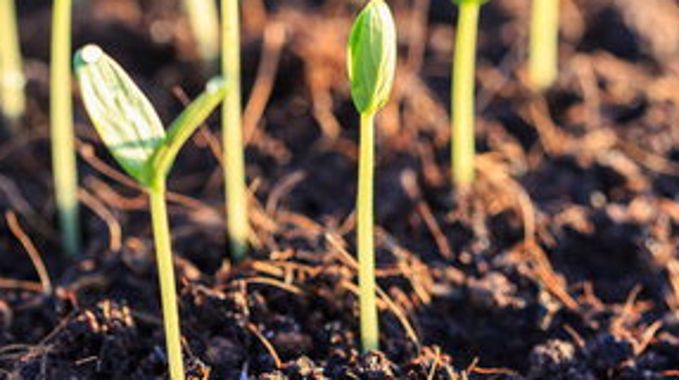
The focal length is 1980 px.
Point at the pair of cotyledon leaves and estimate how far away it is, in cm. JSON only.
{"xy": [136, 117], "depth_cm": 26.1}
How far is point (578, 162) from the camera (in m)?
0.35
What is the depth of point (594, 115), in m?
0.36
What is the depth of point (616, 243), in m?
0.33
